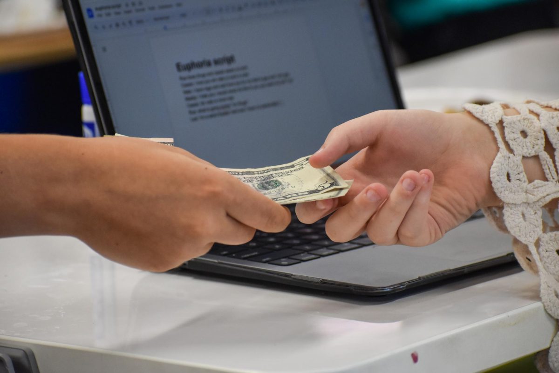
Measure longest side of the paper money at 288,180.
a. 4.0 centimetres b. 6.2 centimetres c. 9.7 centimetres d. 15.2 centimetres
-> d
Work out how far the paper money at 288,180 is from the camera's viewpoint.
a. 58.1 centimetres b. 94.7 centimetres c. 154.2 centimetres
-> a
